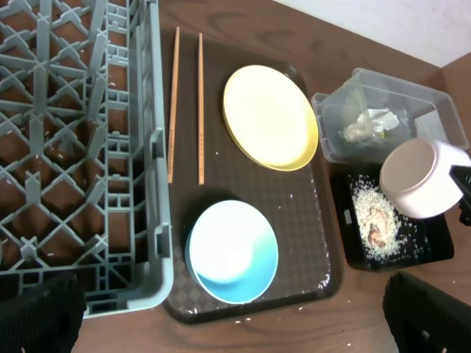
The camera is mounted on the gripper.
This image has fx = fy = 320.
For a two-finger grasp, how wide is the yellow plate? (Unit: millimetres) Roughly is fine. Tell me briefly. I'd estimate 184 millimeters.
Looking at this photo, what's the depth of the grey dish rack? (Unit: millimetres) Roughly is fine. Tell me briefly. The depth is 350 millimeters.
